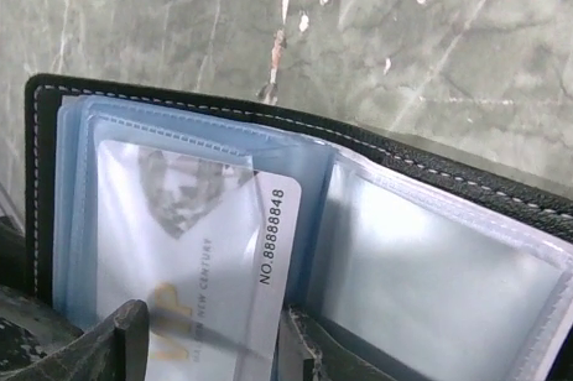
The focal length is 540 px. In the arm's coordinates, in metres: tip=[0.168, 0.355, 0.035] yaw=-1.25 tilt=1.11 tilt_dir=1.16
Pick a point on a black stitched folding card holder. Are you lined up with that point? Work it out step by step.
Black stitched folding card holder: pixel (480, 283)
Spot straight below the gripper: (213, 314)
Offset right in the picture ≈ 0.065 m
Offset up in the picture ≈ 0.023 m
Picture right, in the arm's axes = (cos(yaw), sin(yaw)) = (cos(-1.25), sin(-1.25)) = (0.315, -0.949)
Picture up, in the arm's axes = (-sin(yaw), cos(yaw)) = (0.949, 0.315)
Move = offset right * picture right + offset up * picture up = 0.065 * (0.315, -0.949) + 0.023 * (0.949, 0.315) = (0.042, -0.054) m
Goal = tip + move = (0.168, 0.355) + (0.042, -0.054) = (0.210, 0.301) m
Distance to move = sqrt(0.042^2 + (-0.054)^2) = 0.068 m
Lined up (within 0.02 m)? 0.068 >= 0.02, so no
